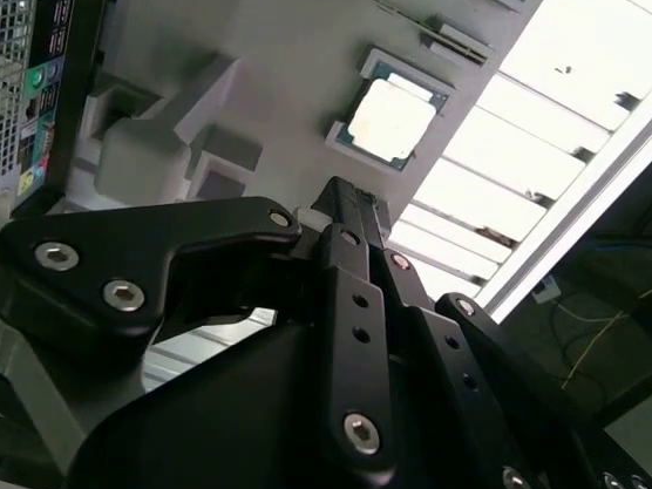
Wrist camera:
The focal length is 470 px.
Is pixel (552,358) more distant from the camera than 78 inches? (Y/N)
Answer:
N
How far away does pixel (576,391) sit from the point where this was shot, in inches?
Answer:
Depth: 65.0 inches.
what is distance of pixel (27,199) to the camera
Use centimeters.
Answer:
Somewhere near 29.4 centimeters.
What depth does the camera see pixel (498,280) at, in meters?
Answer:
Roughly 0.372 meters from the viewpoint.
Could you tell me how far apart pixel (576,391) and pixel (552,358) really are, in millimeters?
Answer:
Around 205 millimeters, point to point.
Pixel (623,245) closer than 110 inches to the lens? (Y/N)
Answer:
Y
